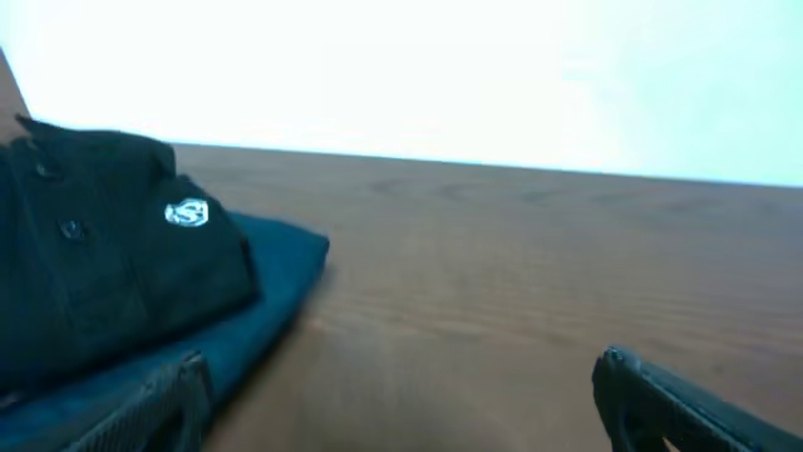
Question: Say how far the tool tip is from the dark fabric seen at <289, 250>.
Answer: 0.224 metres

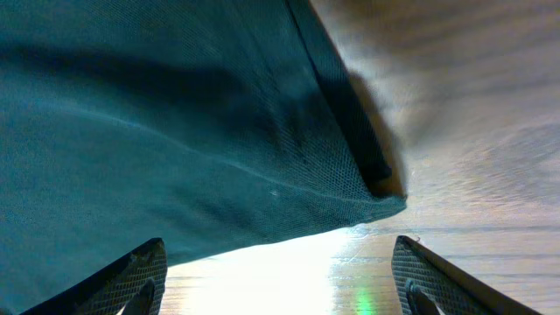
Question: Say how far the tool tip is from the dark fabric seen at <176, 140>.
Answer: 0.065 metres

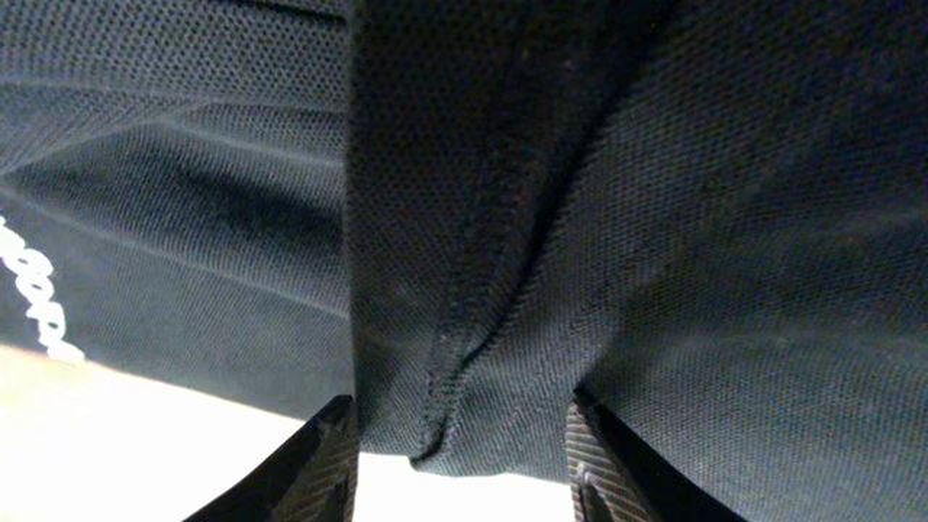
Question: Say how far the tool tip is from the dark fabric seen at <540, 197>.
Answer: 0.051 metres

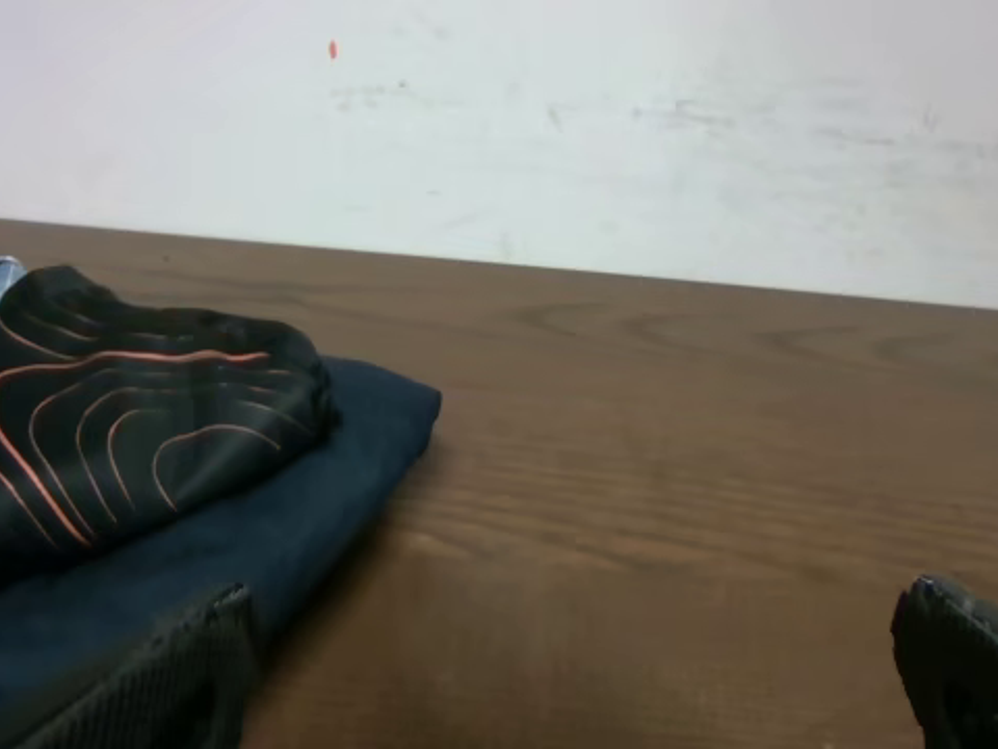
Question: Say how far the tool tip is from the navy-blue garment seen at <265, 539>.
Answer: 0.172 metres

